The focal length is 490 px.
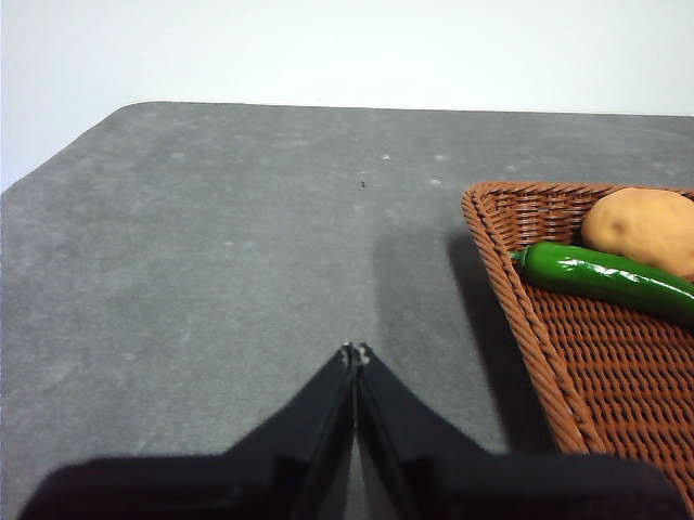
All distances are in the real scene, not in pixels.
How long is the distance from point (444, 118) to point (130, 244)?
48.6cm

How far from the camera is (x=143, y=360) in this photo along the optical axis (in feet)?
0.95

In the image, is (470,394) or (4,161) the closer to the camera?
(470,394)

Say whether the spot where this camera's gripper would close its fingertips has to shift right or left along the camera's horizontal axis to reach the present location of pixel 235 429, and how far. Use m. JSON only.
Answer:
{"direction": "left", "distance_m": 0.061}

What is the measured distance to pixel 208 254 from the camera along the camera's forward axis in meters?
0.39

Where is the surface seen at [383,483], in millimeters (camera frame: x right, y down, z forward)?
(5, 40, 88)

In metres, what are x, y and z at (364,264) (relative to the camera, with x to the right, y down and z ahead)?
(0.008, 0.003, 0.385)

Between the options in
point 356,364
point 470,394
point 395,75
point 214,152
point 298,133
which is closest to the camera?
point 356,364

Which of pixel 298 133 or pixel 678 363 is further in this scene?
pixel 298 133

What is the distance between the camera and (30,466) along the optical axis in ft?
0.75

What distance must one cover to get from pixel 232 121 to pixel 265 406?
19.89 inches

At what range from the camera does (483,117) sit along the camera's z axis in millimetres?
729

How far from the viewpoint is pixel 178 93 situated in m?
0.72

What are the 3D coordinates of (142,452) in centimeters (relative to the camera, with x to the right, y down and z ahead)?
(-10.2, 9.2, 23.8)

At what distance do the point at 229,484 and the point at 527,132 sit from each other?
70.1 centimetres

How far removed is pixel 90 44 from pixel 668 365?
0.76 metres

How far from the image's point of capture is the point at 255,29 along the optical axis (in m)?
0.68

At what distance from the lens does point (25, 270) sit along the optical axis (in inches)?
14.20

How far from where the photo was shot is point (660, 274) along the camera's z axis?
1.022 feet

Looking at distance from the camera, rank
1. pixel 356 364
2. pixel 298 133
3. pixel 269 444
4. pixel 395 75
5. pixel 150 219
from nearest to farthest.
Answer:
1. pixel 269 444
2. pixel 356 364
3. pixel 150 219
4. pixel 298 133
5. pixel 395 75

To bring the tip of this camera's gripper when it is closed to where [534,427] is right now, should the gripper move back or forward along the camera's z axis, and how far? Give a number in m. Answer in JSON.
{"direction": "forward", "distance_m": 0.127}

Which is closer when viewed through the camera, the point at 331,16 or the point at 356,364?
the point at 356,364

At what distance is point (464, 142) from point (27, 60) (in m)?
0.61

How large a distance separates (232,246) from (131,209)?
117mm

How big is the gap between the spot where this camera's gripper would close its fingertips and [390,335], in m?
0.19

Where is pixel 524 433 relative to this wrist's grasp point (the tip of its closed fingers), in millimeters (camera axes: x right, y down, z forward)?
(88, 63, 124)

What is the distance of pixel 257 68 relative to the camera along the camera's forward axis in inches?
27.81
